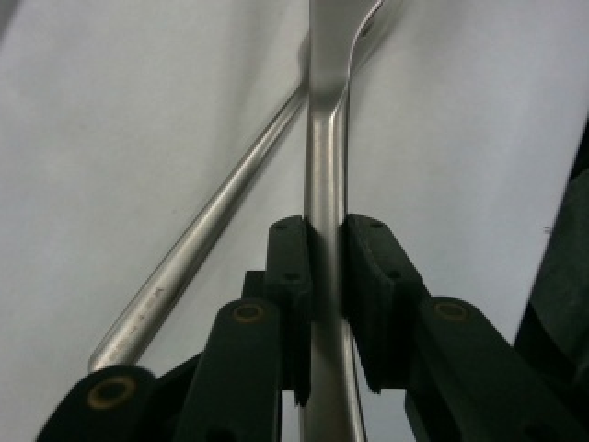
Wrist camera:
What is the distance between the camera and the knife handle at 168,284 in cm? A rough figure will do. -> 14
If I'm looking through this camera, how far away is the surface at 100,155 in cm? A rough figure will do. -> 14
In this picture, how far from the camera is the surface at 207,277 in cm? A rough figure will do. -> 14
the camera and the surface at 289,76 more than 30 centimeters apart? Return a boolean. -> false
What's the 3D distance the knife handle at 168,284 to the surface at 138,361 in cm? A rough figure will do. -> 3
